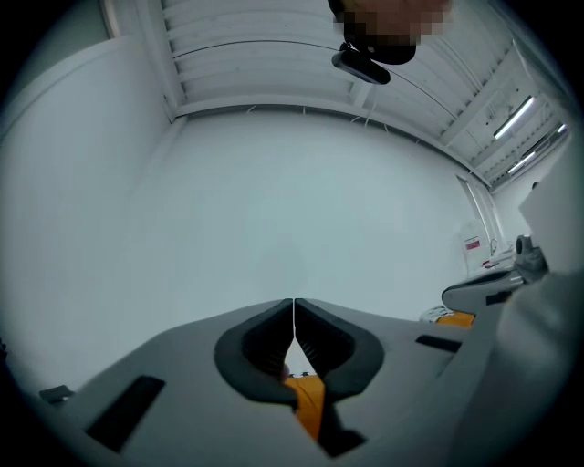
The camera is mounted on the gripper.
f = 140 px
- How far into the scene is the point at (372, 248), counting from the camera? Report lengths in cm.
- Roughly 68.3 centimetres from the viewpoint.
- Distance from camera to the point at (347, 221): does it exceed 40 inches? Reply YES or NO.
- NO
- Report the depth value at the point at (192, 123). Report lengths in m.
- I'd estimate 0.905 metres.
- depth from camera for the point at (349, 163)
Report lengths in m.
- Looks like 0.885 metres.
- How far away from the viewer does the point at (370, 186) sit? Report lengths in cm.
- It's roughly 83.5 centimetres from the lens.
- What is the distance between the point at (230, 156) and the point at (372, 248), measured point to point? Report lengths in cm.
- I'd say 102.6 centimetres.
